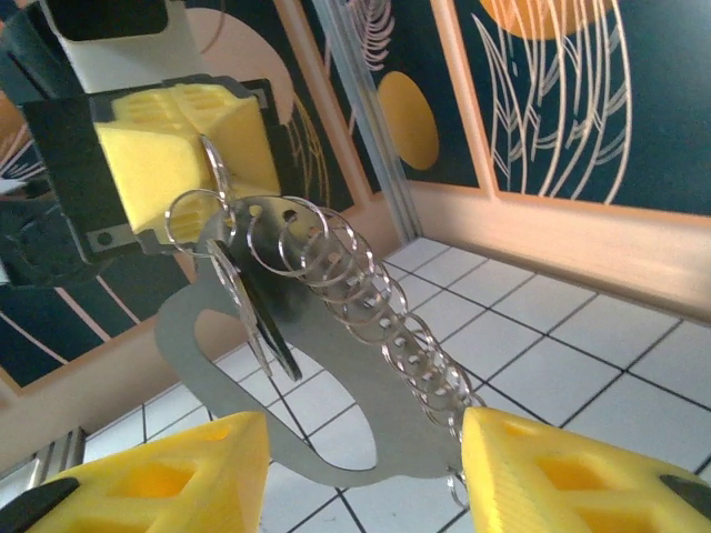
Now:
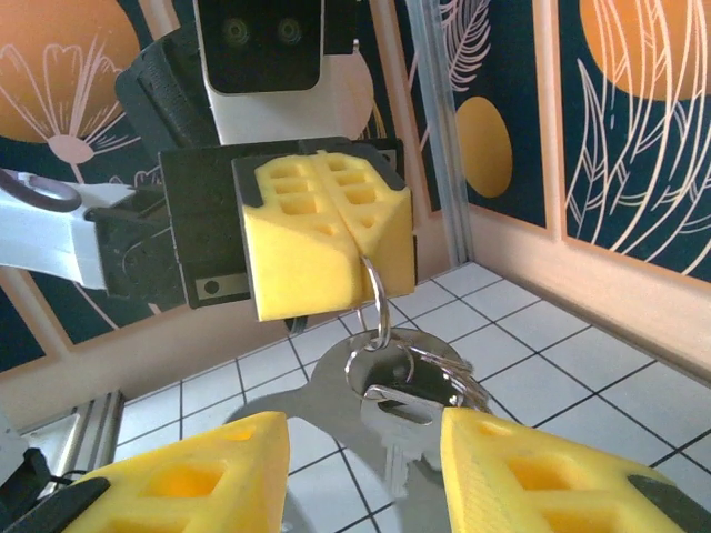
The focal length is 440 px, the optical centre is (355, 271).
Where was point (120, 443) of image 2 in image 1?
hidden
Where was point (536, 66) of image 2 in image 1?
[437, 29]
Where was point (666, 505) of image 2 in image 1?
on the gripper
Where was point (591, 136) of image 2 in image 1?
[500, 87]
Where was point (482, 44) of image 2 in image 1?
[387, 19]
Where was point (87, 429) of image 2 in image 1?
[48, 472]
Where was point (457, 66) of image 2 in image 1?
[368, 45]
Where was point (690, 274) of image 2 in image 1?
[612, 203]
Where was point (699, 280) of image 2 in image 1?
[622, 206]
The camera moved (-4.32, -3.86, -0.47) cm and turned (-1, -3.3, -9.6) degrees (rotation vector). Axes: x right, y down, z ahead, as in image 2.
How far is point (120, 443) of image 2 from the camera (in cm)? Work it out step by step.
In image 1: hidden, so can't triangulate
Depth ~ 65.8 cm
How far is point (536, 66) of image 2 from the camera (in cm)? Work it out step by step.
In image 1: (437, 29)
Lens distortion: small
With the camera's turn undone = (437, 29) rotated by (1, 3.3, 9.6) degrees = (505, 35)
Shift in x = 505 - 536 = -31 px
Pixels from centre = 505 - 355 = 150 px
Depth = (focal length * move right - pixels from centre * move ahead) / shift = (440 * (-4.32) - 150 * (-0.47)) / (-31) = (-1900.8 - (-70.5)) / (-31) = -1830.3 / (-31) = 59.0 cm
